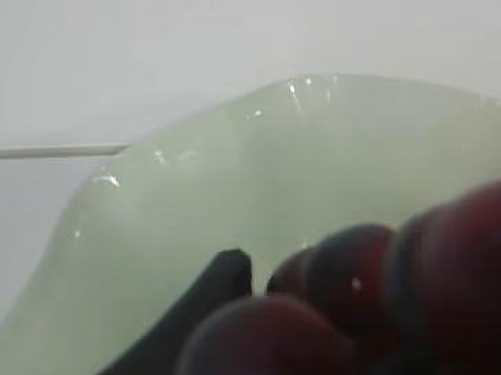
[request] right shift needed to reach the plate seen at <236, 185>? Write 1 for yes and 0 for no.
[reply] 0
[request] How far does the arm still need to advance before the fingertips are even with the plate seen at <236, 185>?
[reply] Approx. 9.9 centimetres.
